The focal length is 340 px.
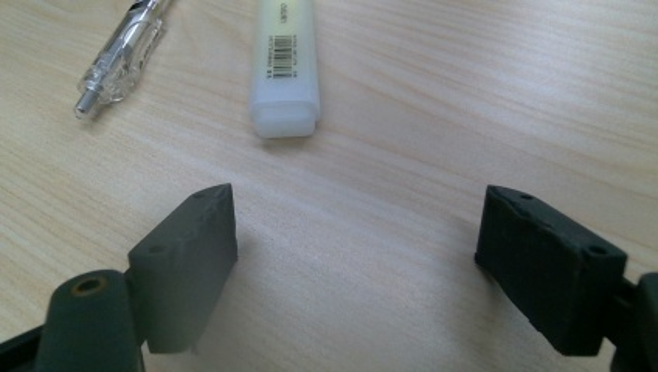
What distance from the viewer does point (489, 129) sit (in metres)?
0.13

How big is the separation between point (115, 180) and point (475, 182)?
0.410 ft

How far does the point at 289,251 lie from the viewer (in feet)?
0.34

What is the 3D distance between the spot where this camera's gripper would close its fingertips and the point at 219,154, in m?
0.05

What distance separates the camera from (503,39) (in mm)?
152

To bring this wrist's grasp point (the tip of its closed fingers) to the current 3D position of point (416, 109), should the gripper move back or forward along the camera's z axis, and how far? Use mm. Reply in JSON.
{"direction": "forward", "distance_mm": 20}

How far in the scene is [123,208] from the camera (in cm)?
11.2

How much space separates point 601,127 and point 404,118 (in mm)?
75

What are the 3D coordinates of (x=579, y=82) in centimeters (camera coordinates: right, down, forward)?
(10.4, -4.3, 13.9)

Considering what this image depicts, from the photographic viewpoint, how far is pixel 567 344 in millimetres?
64

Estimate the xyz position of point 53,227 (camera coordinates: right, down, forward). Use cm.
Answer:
(-8.9, 1.4, 10.8)

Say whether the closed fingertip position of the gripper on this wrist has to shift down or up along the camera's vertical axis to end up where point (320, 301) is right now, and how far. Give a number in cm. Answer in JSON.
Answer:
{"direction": "down", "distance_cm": 2.7}

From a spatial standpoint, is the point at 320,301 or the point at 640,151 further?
the point at 640,151

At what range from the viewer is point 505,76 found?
0.462 ft

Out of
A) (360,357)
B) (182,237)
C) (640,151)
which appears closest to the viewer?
(182,237)

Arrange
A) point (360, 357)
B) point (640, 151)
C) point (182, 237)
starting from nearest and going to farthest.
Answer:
1. point (182, 237)
2. point (360, 357)
3. point (640, 151)

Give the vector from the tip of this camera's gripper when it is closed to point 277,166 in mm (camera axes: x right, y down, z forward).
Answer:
(-27, -13, 7)

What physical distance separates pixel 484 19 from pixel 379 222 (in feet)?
0.39

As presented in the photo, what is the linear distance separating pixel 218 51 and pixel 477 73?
112mm

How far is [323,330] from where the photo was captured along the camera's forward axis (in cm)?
9.3

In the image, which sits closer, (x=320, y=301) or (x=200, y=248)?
(x=200, y=248)

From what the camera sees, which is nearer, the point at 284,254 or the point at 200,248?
the point at 200,248

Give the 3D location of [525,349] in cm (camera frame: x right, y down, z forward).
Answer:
(5.3, 4.5, 9.1)

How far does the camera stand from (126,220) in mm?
109

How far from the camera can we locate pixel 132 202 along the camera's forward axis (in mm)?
113

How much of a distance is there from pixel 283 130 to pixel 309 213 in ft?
0.10
